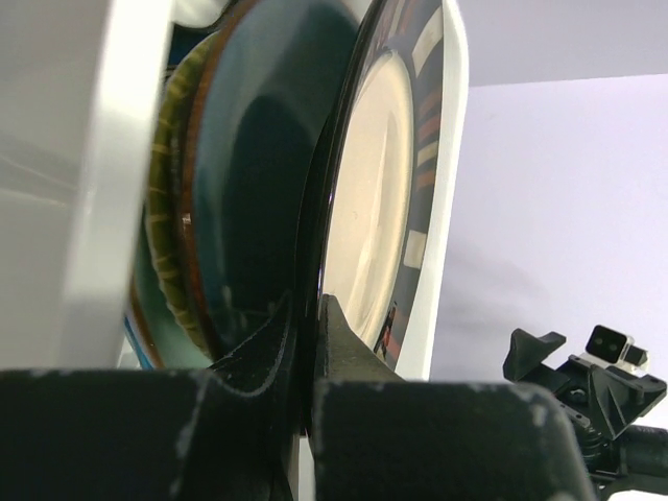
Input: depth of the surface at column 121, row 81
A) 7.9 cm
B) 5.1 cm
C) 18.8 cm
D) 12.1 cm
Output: A
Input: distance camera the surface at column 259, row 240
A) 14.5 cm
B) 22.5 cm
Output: A
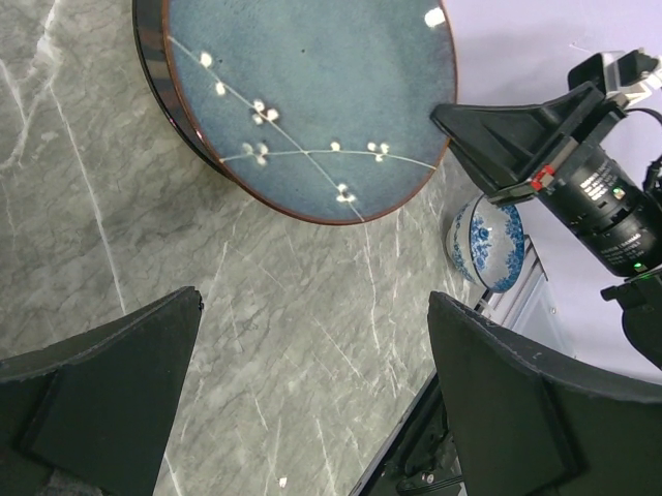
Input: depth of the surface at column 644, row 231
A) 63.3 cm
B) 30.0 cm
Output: B
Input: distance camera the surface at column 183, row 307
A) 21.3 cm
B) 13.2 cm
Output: B
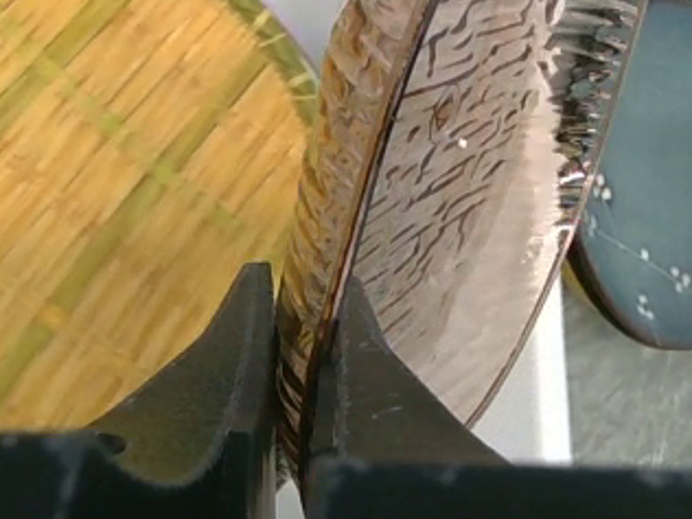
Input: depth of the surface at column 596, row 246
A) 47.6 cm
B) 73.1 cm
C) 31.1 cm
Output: A
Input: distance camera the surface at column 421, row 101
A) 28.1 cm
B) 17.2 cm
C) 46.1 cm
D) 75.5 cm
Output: B
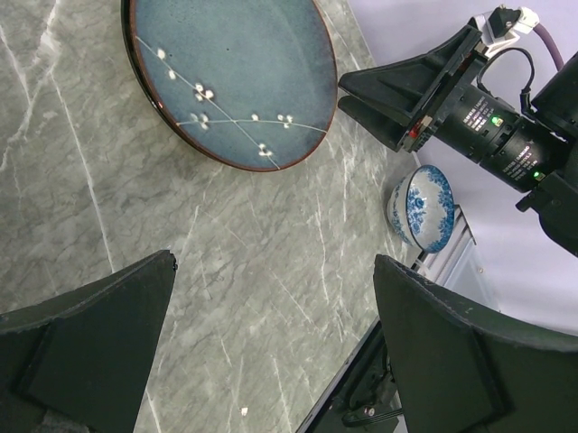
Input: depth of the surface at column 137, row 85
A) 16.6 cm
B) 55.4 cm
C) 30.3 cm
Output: C
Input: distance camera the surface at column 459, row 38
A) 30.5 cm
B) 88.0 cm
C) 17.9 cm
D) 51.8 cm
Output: A
